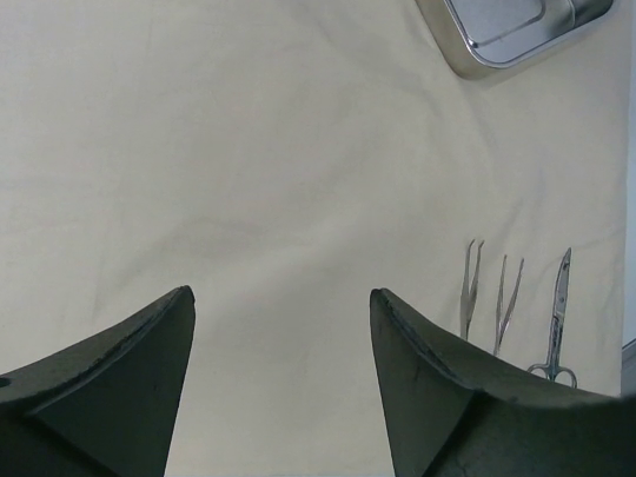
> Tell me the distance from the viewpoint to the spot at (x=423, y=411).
Roughly 8.8 cm.
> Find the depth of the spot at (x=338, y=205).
Roughly 39.4 cm.
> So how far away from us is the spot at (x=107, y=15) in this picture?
Roughly 36.6 cm.
